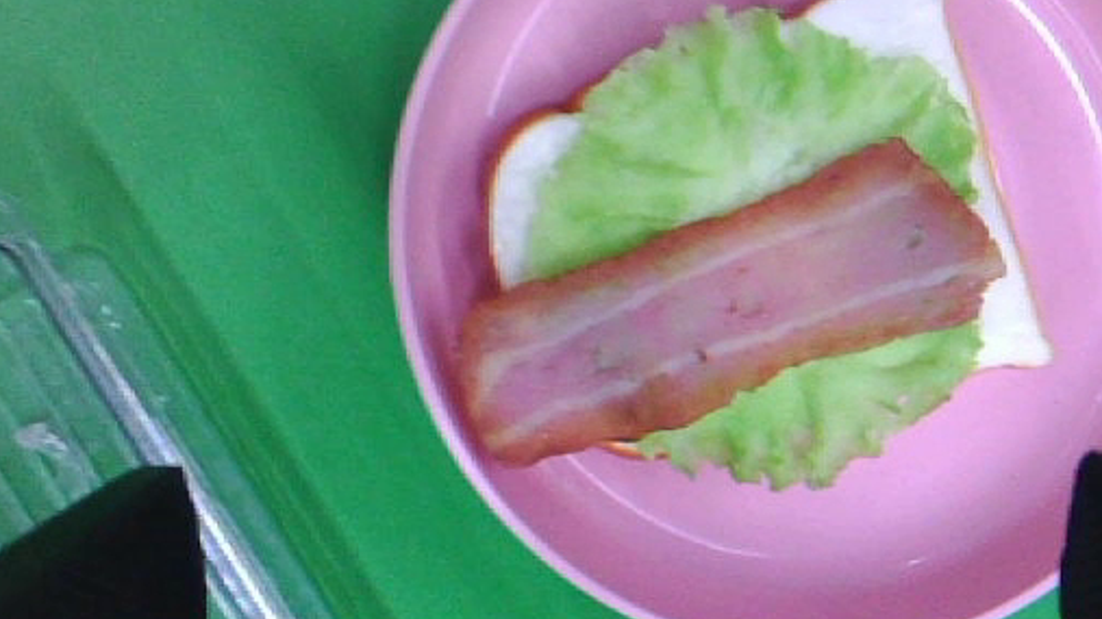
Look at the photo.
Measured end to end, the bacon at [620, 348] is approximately 5.3 inches.
